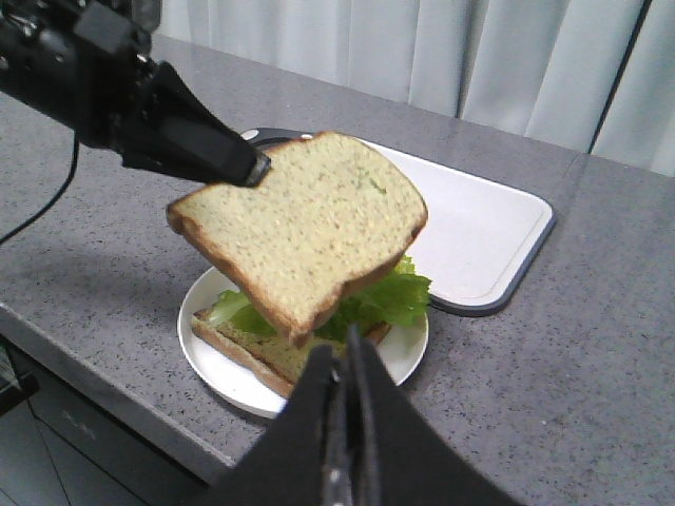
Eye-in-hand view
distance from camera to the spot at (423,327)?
38.5 centimetres
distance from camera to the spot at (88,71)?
25.3 centimetres
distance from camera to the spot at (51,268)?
44.4 centimetres
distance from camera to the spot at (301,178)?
31.9 centimetres
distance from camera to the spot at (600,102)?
69.1 centimetres
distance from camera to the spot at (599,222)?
57.3 centimetres
